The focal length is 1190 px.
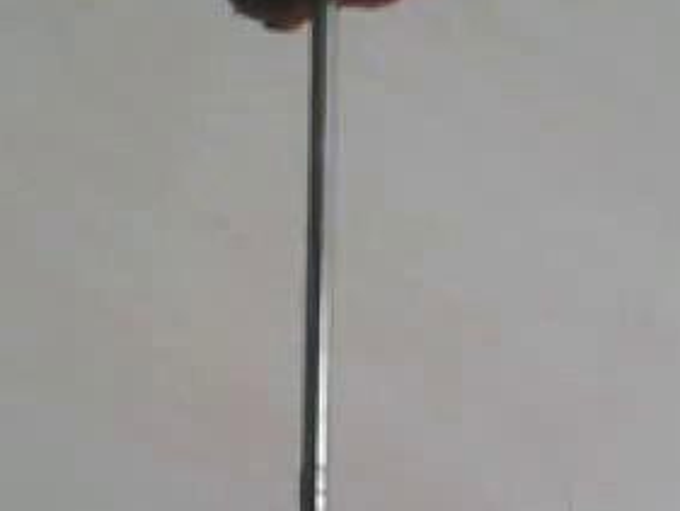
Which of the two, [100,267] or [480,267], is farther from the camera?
[480,267]

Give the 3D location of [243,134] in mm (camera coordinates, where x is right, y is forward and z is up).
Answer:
(-23, 289, 29)

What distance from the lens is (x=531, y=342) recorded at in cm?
30.4

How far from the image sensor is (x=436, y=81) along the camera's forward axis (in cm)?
30.3

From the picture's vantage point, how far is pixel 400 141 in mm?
299

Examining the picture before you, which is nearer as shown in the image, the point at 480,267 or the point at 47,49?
the point at 47,49

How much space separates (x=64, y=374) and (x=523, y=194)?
0.123 meters

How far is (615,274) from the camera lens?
0.312 m

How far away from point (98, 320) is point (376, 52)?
0.314 ft

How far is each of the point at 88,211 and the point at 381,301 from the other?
7.4cm

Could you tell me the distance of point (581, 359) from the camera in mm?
308

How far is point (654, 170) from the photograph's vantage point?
31.8 cm

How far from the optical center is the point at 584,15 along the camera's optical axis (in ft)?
1.037

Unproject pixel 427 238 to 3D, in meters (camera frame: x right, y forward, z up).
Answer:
(0.022, 0.299, 0.004)

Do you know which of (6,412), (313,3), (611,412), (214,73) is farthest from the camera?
(611,412)

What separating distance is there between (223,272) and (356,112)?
2.05 inches

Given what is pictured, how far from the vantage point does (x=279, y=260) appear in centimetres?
28.8

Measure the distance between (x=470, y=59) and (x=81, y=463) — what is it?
139mm

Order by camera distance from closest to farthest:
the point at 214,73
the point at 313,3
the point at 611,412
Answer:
1. the point at 313,3
2. the point at 214,73
3. the point at 611,412

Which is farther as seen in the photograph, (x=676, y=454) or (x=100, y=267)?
(x=676, y=454)

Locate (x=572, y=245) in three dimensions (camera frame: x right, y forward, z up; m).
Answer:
(0.060, 0.309, 0.002)

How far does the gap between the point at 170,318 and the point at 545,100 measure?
112mm

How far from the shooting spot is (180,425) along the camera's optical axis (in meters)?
0.278
